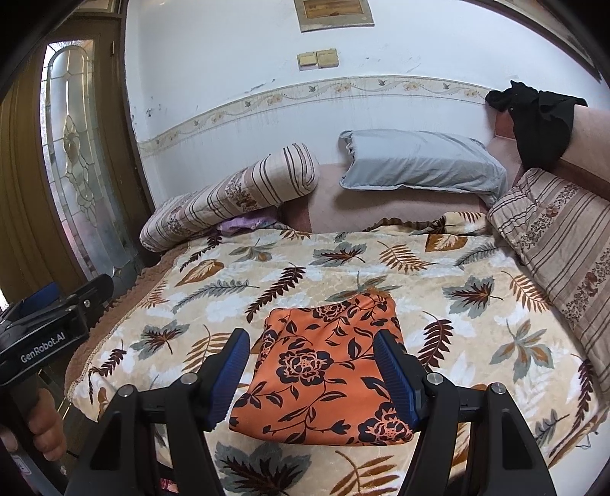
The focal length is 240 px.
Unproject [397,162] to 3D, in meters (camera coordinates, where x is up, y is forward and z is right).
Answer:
(0.319, 0.613, 0.264)

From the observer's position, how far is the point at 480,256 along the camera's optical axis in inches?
21.30

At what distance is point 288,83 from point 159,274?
0.945 m

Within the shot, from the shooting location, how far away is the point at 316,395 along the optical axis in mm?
273

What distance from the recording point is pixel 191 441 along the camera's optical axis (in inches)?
1.93

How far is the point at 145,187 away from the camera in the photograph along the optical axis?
103.0 cm

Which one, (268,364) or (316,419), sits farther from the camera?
(268,364)

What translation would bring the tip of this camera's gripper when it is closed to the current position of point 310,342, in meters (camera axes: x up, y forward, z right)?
(-0.079, 0.228, 0.001)

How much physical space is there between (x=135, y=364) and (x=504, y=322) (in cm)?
79.7

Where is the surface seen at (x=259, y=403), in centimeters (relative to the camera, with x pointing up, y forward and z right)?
(-16.9, 25.7, -6.2)

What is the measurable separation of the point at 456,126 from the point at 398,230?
633 millimetres

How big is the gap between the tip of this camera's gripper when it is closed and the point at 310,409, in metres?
0.185

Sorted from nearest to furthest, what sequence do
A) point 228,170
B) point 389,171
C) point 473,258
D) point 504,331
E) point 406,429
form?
point 406,429, point 504,331, point 473,258, point 389,171, point 228,170

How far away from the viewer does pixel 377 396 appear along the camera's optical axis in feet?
0.834

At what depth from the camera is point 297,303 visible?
52.2 centimetres

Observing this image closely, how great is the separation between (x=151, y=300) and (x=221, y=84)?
1.002m

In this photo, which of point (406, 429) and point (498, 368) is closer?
point (406, 429)

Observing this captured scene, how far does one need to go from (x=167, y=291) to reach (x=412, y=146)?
0.914 m

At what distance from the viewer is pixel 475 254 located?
1.807 feet

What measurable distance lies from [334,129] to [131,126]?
3.649ft

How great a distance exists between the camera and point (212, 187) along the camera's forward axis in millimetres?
739

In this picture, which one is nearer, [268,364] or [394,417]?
[394,417]

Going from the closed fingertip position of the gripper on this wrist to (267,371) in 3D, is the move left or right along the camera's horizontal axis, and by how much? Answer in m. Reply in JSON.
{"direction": "left", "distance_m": 0.059}

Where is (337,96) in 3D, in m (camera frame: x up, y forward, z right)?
(0.735, 0.794, 0.122)

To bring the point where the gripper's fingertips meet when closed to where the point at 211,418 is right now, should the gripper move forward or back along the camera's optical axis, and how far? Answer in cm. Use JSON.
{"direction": "back", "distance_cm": 6.3}

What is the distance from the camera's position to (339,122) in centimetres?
86.1

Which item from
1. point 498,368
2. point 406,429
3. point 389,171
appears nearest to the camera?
point 406,429
